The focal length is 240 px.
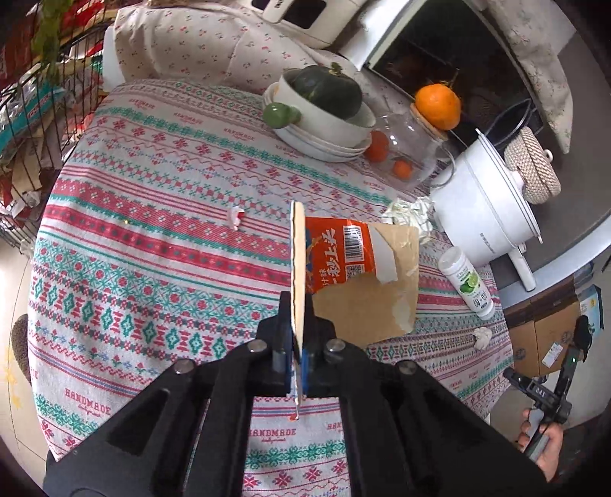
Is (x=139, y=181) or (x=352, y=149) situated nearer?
(x=139, y=181)

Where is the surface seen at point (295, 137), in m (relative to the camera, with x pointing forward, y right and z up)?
(0.268, 0.000, 0.126)

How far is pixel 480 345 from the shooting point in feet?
0.944

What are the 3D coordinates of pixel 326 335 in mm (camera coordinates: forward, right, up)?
(87, 12, -37)

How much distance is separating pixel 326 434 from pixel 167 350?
149 mm

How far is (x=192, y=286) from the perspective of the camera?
0.166 meters

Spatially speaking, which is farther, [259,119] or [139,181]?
[259,119]

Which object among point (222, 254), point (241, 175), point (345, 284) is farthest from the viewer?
point (241, 175)

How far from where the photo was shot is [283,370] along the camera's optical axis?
73mm

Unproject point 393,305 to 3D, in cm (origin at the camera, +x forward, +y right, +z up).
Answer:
(18.1, 8.2, -5.5)

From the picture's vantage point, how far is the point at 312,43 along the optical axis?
0.341 m

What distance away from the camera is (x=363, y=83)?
33.5cm

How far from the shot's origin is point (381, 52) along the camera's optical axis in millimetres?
274

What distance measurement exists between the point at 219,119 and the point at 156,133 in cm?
8.6

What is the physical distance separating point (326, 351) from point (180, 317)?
0.406ft

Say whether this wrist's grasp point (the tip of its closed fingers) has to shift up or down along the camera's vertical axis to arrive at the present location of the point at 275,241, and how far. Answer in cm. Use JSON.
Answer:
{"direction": "up", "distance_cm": 3.4}

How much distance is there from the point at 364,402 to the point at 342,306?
0.374 feet

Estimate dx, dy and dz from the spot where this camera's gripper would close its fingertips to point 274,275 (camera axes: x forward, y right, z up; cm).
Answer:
(7.4, -1.8, 0.4)

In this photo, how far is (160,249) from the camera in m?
0.167

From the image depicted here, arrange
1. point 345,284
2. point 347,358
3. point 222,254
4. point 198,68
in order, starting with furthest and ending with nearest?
point 198,68
point 222,254
point 345,284
point 347,358

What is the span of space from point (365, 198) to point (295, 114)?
0.154m

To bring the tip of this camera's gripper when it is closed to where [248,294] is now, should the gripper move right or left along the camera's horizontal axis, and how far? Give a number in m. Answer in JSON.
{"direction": "left", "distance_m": 0.038}

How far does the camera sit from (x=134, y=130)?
19.8cm

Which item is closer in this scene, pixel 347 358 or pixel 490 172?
pixel 347 358

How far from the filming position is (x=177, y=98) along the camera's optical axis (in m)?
0.246

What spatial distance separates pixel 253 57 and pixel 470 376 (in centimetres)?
64.3

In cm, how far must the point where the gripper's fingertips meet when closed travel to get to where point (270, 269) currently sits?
7.9
